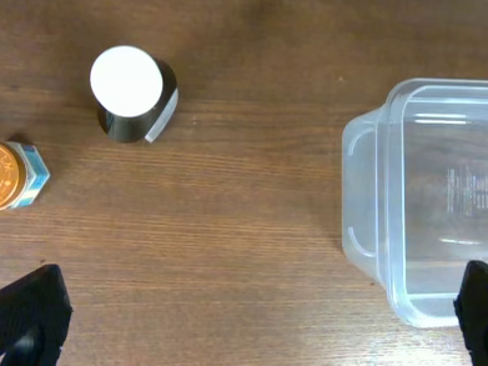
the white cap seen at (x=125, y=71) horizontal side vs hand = left
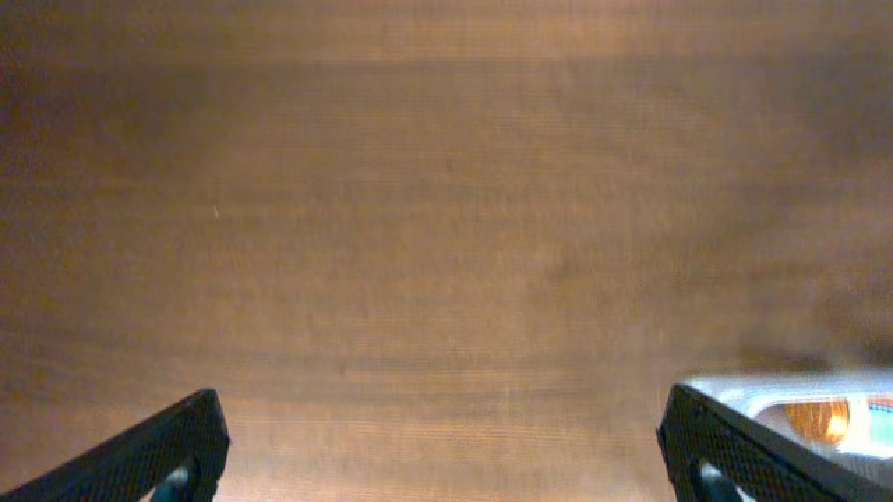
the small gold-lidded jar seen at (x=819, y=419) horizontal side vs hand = right
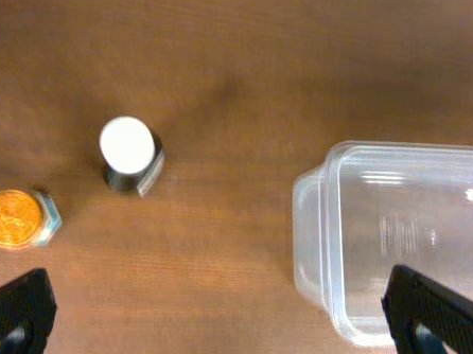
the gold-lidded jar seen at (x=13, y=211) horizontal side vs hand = left
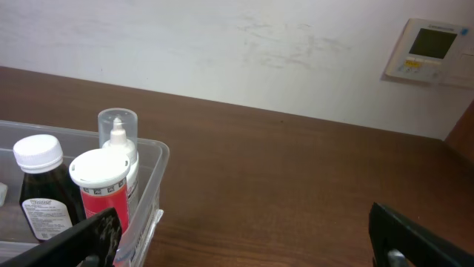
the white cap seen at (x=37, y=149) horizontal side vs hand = left
